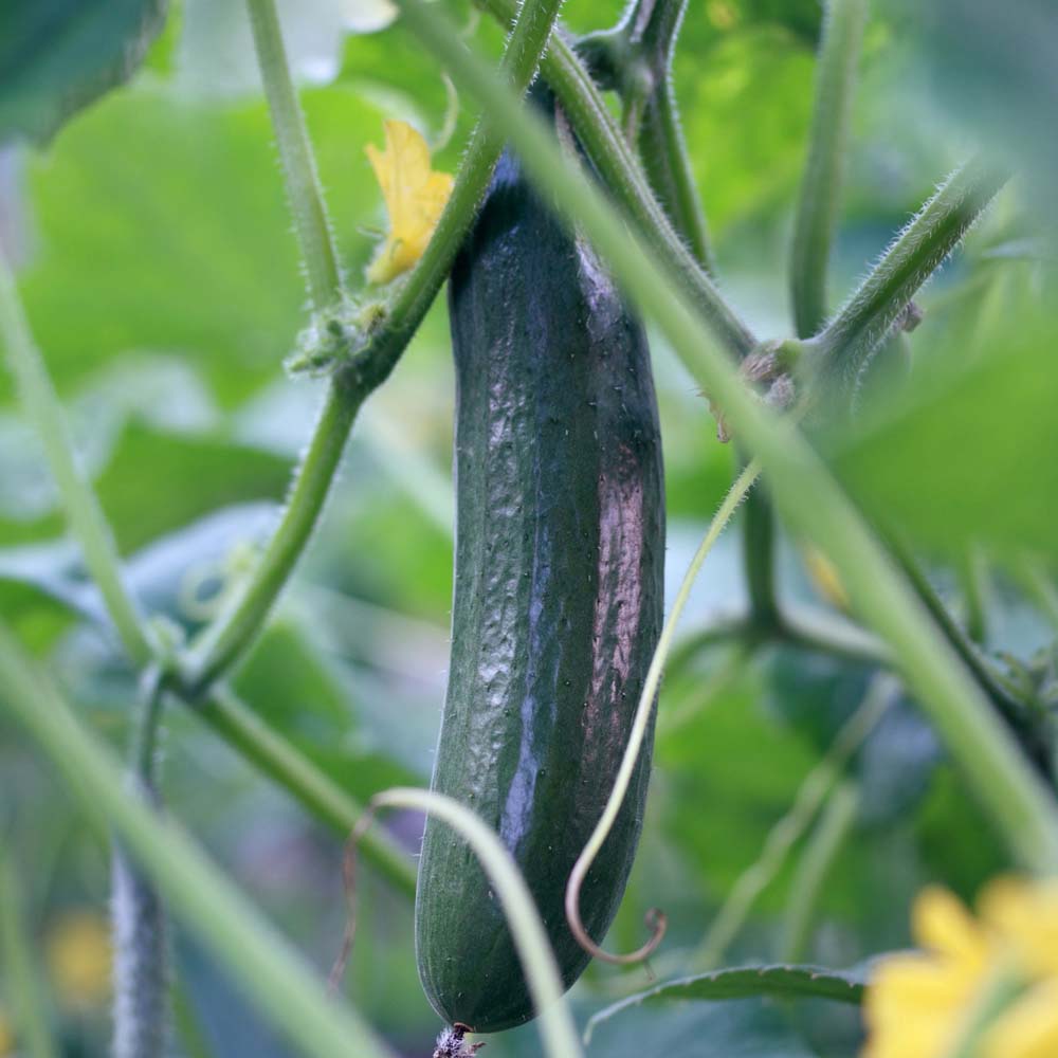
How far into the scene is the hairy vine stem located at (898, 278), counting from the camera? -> The hairy vine stem located at (898, 278) is at a depth of 413 mm.
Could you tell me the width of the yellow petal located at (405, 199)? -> To fit around the yellow petal located at (405, 199), the fingers should spread 14 mm.
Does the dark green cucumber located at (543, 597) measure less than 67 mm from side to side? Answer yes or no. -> Yes.
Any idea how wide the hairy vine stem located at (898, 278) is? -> The hairy vine stem located at (898, 278) is roughly 10 mm across.
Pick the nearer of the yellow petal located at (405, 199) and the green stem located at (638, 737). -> The yellow petal located at (405, 199) and the green stem located at (638, 737) differ in depth, and the closer of them is the green stem.
